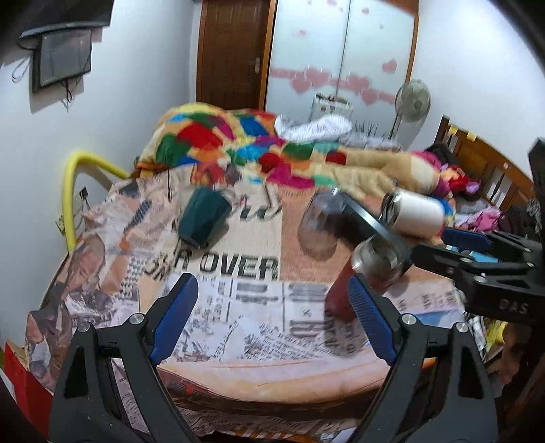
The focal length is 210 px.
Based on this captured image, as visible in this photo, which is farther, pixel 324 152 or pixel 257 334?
pixel 324 152

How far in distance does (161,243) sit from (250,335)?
1.128 ft

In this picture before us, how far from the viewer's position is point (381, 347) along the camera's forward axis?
0.216 feet

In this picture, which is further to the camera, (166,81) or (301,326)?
(166,81)

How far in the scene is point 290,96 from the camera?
6.160 ft

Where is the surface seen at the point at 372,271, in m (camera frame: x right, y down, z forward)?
(0.098, 0.051, 0.185)

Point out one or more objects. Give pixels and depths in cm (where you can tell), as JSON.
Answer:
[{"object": "colourful patchwork blanket", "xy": [238, 143], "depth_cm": 86.7}, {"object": "yellow bed rail", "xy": [68, 190]}, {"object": "dark green cup", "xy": [204, 218], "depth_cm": 31.2}]

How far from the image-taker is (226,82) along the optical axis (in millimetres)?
2262

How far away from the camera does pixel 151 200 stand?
57.2 centimetres

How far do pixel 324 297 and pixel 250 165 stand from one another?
1.949ft

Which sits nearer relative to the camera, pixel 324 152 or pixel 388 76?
pixel 324 152

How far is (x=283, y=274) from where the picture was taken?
310 millimetres

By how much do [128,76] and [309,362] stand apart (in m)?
1.91

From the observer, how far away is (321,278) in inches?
12.16

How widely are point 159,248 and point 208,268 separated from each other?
208 mm

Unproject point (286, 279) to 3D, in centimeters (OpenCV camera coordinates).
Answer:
(2.0, 9.0, 30.4)

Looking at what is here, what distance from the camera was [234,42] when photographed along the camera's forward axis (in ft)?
6.22

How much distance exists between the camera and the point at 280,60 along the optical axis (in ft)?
5.38
